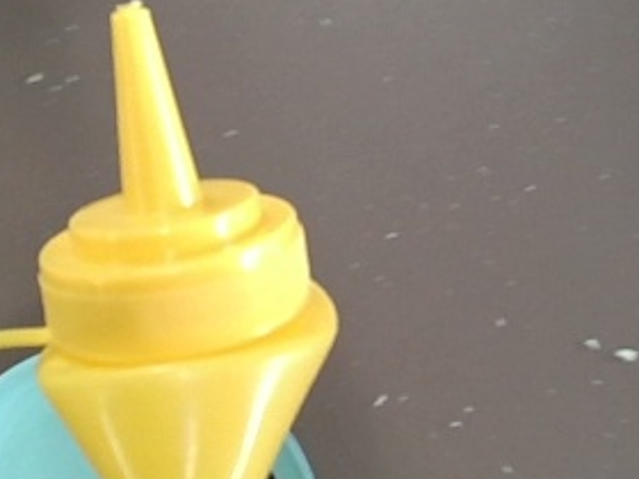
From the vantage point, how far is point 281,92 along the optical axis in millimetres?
434

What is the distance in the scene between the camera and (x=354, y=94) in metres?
0.433

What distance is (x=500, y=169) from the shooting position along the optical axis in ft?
1.424

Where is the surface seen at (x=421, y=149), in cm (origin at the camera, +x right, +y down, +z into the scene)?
(4.9, -4.4, 43.4)

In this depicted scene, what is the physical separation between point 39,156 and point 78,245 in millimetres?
340

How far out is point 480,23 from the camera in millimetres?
428

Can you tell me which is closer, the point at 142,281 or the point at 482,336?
the point at 142,281

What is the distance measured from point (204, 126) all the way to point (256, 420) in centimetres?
33.5

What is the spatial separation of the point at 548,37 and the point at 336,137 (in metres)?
0.113

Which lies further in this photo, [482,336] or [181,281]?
[482,336]

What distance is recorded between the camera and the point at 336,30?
431 millimetres

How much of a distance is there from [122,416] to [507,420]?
1.173ft

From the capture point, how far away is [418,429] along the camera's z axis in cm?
44.6

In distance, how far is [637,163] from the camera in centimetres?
43.2

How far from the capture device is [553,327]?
43.9cm

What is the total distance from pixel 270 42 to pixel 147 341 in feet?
1.107

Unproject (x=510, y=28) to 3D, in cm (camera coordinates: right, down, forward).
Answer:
(9.2, -10.3, 42.8)

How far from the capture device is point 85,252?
120 millimetres

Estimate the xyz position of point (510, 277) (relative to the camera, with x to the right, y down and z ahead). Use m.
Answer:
(0.093, 0.018, 0.438)

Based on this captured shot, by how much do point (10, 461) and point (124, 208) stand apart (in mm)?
363

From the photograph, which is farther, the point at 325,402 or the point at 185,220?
the point at 325,402
